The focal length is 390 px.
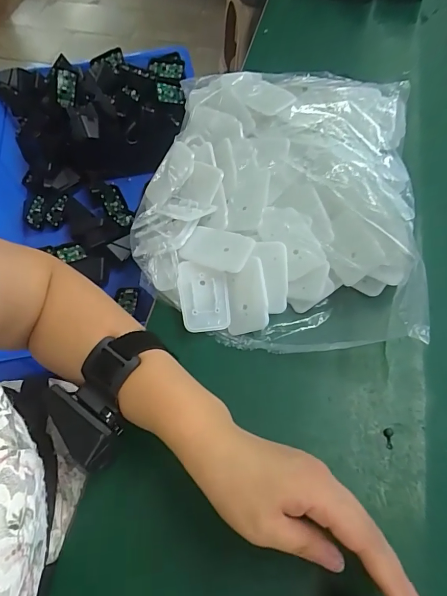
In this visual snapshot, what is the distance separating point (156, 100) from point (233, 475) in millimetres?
682

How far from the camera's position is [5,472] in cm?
16.6

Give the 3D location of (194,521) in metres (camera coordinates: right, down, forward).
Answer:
(-0.022, 0.167, 0.288)

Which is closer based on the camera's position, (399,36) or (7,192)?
(399,36)

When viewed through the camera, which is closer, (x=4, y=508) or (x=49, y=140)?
(x=4, y=508)

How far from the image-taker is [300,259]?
35.4cm

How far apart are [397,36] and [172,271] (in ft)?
1.654

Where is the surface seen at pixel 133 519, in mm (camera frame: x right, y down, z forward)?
(-67, 166, 288)

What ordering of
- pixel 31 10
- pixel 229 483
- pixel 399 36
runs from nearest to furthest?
pixel 229 483, pixel 399 36, pixel 31 10

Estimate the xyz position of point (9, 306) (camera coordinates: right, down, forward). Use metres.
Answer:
(-0.146, 0.006, 0.264)

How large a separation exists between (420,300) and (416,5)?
52.5 centimetres

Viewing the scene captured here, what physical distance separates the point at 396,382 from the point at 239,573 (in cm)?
18.7

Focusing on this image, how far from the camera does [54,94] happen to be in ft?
2.406

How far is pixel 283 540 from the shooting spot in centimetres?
22.0

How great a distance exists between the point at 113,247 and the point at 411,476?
1.787 ft

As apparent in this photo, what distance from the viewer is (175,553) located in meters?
0.279

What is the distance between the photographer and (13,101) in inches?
28.88

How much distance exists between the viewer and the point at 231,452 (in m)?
0.231

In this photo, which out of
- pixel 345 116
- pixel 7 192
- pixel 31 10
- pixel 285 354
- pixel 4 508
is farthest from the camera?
pixel 31 10

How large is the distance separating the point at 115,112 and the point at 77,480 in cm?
64.2

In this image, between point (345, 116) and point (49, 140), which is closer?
point (345, 116)

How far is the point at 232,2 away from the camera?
121.0 centimetres

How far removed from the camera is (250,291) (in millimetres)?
346
